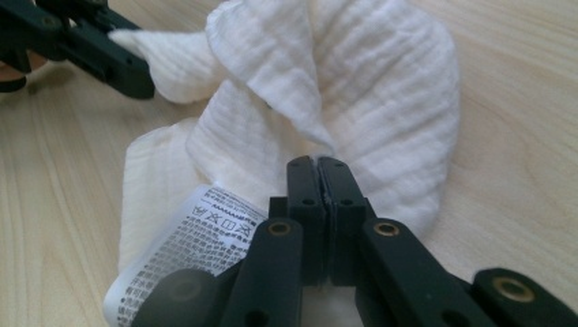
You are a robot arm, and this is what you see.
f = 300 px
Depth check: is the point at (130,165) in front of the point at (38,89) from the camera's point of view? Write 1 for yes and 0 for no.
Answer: 1
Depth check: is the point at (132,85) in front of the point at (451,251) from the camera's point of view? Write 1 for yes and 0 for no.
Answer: 0
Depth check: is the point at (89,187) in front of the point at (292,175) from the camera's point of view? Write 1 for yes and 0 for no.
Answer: 0
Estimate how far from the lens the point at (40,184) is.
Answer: The distance from the camera to the point at (40,184) comes out to 0.166 m.
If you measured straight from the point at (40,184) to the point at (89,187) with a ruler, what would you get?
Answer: In the real scene, the point at (40,184) and the point at (89,187) are separated by 0.037 m, point to point.
